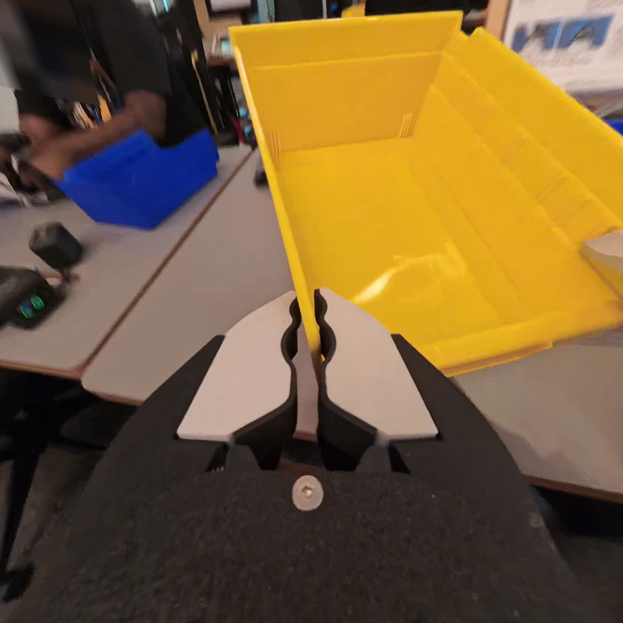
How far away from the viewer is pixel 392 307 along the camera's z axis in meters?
0.22

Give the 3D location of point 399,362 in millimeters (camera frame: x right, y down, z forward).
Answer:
(28, 16, 83)

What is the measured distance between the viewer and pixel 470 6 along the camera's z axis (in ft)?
4.41

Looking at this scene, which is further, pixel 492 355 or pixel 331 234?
pixel 331 234

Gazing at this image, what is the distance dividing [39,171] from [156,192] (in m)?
0.37

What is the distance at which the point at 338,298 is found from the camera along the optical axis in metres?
0.12

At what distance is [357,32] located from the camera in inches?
8.96

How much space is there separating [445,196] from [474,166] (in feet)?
0.11

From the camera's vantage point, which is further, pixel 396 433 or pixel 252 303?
pixel 252 303

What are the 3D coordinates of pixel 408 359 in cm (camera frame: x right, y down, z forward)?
(3.1, 1.5, 8.4)

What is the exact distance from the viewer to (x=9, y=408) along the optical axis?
629mm

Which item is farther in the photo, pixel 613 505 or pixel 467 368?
pixel 613 505

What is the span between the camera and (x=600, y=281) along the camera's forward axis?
0.564 feet

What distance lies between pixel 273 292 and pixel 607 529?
1.463ft

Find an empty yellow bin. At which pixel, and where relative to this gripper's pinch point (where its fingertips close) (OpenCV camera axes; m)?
(387, 219), offset (0.077, -0.082, 0.116)

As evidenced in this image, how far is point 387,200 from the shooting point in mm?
270

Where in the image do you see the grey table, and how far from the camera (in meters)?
[202,286], 0.423 meters

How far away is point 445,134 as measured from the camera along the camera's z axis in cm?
27.0

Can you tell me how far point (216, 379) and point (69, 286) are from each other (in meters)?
0.58
